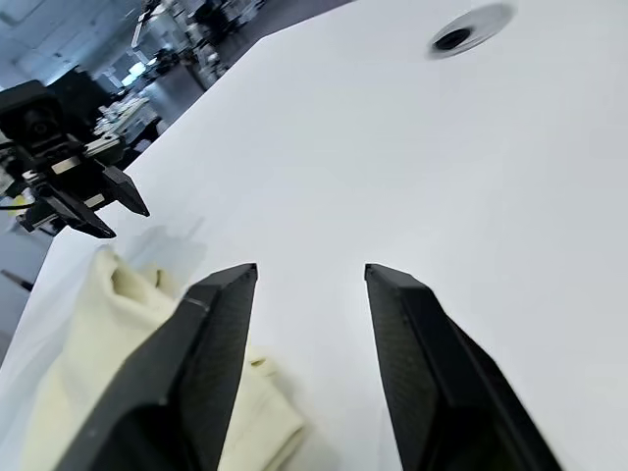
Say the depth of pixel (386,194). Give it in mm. 199 mm
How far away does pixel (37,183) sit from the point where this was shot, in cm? 25.8 cm
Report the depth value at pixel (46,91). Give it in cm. 26.3 cm
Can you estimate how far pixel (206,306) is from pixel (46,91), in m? 0.331 m
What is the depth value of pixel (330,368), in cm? 14.5 cm
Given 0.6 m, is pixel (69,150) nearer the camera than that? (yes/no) Yes
